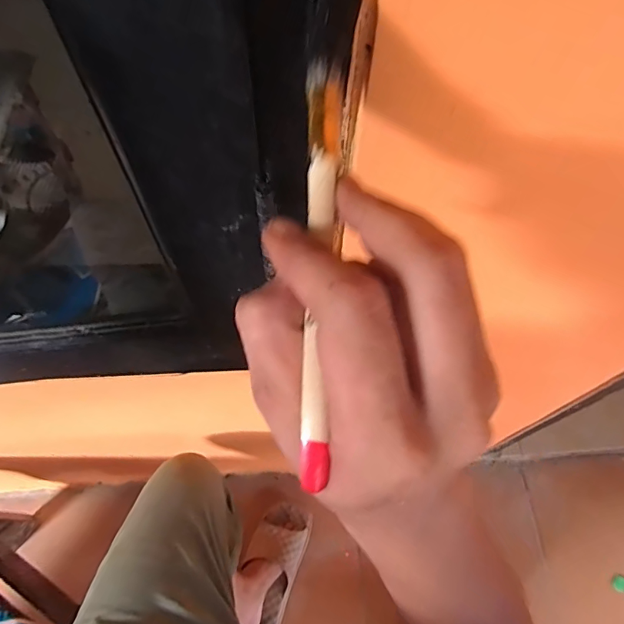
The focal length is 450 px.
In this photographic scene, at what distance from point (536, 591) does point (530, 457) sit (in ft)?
0.869

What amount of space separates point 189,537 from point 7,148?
0.848 metres

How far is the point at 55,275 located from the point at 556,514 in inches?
44.35

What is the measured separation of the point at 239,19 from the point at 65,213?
76.4 centimetres

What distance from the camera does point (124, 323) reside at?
36.4cm

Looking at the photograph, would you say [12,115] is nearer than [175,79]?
No

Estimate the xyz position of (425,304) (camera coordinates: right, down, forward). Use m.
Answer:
(0.031, -0.002, 0.120)

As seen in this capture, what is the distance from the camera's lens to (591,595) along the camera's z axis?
0.938 m

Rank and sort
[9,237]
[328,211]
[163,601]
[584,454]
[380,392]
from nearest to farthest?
[380,392]
[328,211]
[163,601]
[9,237]
[584,454]

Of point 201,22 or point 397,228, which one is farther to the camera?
point 201,22

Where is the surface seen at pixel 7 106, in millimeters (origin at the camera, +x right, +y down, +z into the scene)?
(-606, -411, 917)

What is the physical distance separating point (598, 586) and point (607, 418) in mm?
357

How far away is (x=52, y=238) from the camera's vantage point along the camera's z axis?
80.0 centimetres

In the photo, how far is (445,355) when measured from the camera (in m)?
0.119

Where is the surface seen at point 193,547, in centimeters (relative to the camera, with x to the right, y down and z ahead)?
(-14.2, 28.3, 56.0)

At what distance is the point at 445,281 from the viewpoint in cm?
11.7

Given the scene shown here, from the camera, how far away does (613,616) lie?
0.925 m

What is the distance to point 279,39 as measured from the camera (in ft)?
0.525

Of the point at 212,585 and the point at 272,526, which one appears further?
the point at 272,526

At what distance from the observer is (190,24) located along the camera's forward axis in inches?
6.16

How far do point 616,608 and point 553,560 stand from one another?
0.152m

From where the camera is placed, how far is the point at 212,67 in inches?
6.73

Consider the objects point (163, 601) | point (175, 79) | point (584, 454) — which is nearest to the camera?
point (175, 79)
